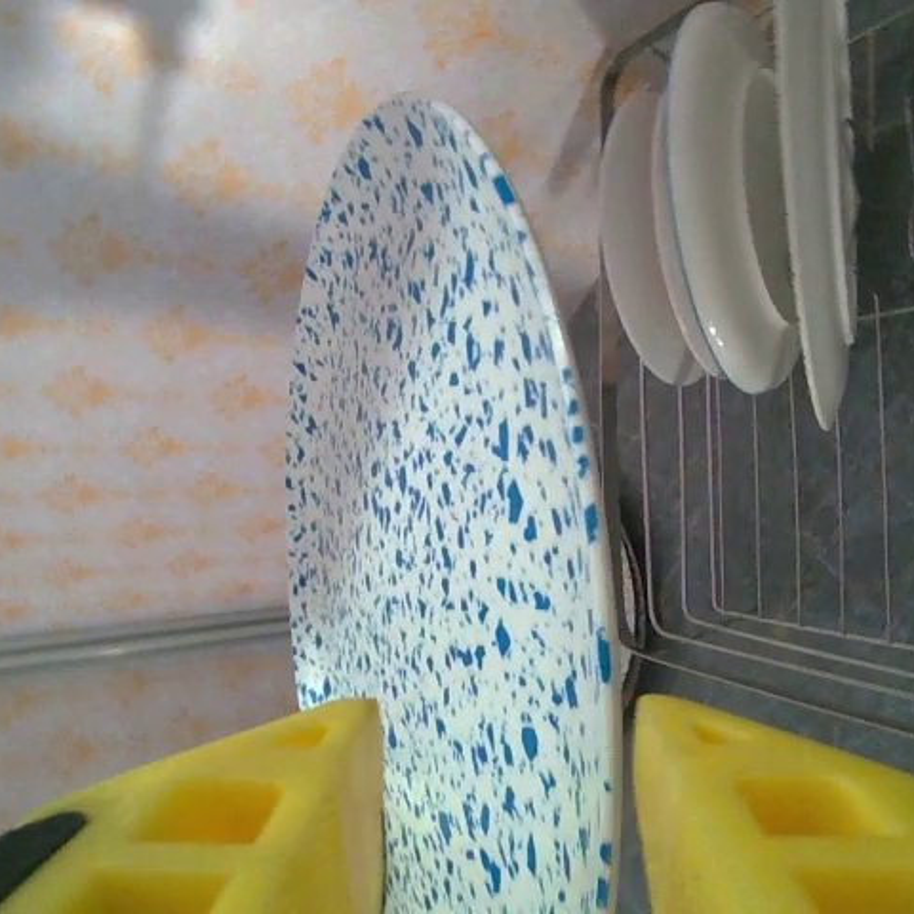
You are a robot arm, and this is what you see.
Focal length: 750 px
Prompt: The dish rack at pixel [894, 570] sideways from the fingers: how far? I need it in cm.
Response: Looks like 24 cm right.

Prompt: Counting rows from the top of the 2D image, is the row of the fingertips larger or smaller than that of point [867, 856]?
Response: The row number is smaller for the fingertips.

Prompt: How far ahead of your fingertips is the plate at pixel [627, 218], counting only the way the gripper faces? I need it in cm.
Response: 35 cm more.

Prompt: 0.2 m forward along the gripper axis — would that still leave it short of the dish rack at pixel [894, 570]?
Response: Yes.

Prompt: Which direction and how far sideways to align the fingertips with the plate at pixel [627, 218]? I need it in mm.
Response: Roughly 65 mm right for the plate at pixel [627, 218].

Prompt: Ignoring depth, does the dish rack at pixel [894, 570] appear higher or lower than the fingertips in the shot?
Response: The dish rack at pixel [894, 570] is higher in the shot.

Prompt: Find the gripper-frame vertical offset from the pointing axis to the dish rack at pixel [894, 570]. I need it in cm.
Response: The up/down move of the end effector in its own frame that lines it up with the dish rack at pixel [894, 570] is 19 cm down.

